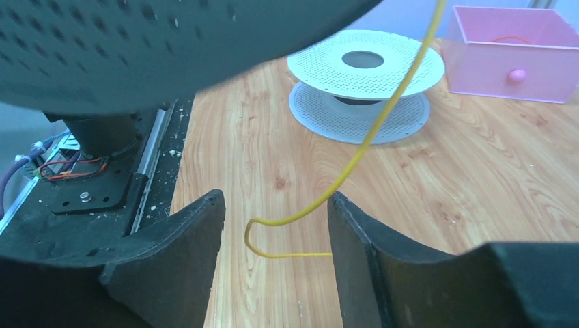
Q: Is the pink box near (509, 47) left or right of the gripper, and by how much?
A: Right 0.293 m
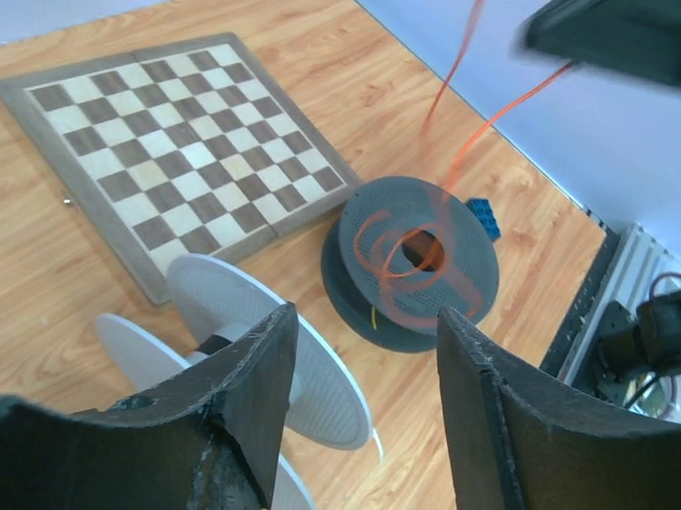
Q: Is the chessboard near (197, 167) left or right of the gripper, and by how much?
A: Left 0.187 m
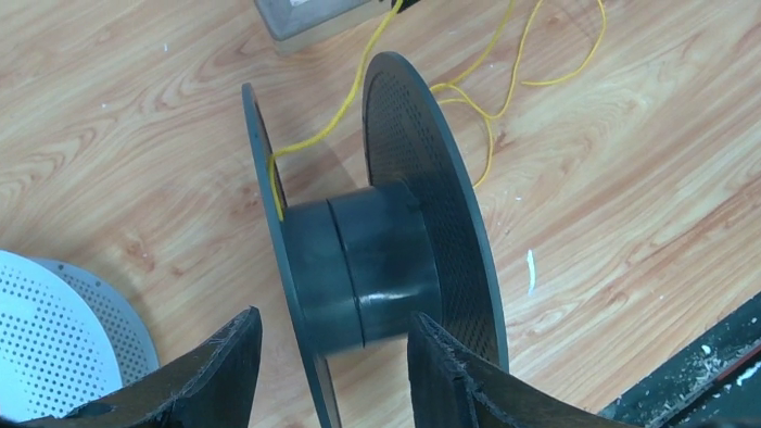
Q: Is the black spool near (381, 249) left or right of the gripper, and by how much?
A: Right 0.020 m
